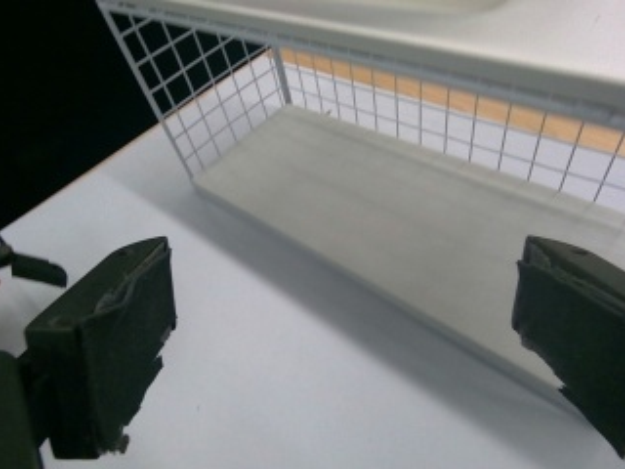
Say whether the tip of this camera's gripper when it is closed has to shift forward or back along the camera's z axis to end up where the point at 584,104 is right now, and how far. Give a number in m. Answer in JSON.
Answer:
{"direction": "forward", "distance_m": 0.031}

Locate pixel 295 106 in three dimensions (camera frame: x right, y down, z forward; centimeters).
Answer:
(-1.9, -14.8, 49.1)

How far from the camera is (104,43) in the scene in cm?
110.7

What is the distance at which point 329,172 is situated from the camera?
0.405 m

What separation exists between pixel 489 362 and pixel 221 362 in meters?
0.187

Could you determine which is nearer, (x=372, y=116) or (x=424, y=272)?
(x=424, y=272)

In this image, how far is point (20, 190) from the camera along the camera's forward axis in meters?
1.119

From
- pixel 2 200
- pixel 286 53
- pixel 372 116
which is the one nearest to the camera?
pixel 372 116

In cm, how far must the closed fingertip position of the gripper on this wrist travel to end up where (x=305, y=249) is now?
24.5

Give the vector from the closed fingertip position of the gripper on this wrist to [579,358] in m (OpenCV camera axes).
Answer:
(0.041, 0.016, -0.035)

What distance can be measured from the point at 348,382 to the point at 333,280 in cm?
8.4

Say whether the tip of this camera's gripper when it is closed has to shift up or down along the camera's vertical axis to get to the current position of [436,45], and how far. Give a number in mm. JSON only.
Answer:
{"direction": "up", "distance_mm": 77}

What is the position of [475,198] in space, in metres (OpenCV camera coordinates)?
(0.135, -0.030, 0.352)

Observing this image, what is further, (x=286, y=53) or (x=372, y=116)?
(x=286, y=53)

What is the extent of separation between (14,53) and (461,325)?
3.894 ft

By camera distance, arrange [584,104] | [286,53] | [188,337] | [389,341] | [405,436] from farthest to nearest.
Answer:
[286,53]
[188,337]
[389,341]
[405,436]
[584,104]

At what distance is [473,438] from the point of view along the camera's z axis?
9.89 inches

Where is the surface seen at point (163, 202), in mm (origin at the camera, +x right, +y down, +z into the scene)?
(-158, -34, 448)

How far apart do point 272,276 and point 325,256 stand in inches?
1.91

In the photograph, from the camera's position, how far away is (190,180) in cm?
46.1

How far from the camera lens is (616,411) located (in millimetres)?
70

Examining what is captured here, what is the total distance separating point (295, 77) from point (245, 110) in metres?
0.085

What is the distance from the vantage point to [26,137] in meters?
1.087

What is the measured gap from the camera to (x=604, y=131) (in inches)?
15.48

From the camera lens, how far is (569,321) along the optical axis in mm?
79

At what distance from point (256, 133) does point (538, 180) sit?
0.284 metres

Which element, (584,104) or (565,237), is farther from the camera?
(565,237)
